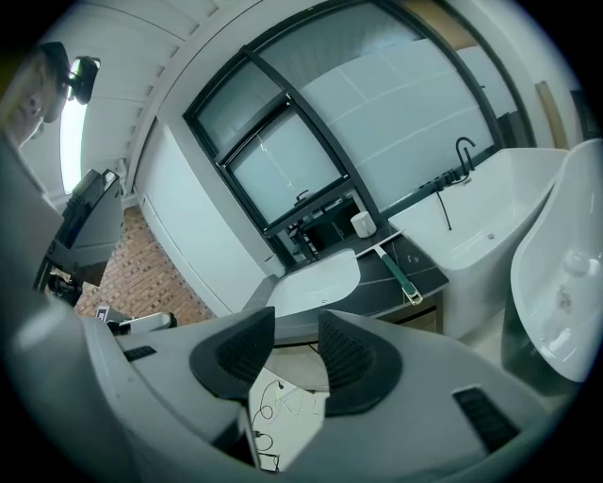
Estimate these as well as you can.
Query: Nearer to camera: pixel 383,206, or the squeegee located at 397,269?
Result: In the depth comparison of pixel 383,206 and the squeegee located at 397,269, the closer one is the squeegee located at 397,269.
Query: In terms of distance to the camera, which is greater: pixel 345,291 or the tabletop located at 426,269?
Result: Between pixel 345,291 and the tabletop located at 426,269, the greater distance from the camera belongs to pixel 345,291.
Query: what is distance of pixel 278,158 to the camera
I need it in inches.
Result: Pixel 278,158 sits 42.0 inches from the camera.
Query: Along the viewing direction, how far away is pixel 187,208? I need it in inches.
Result: The camera sees pixel 187,208 at a depth of 41.7 inches.
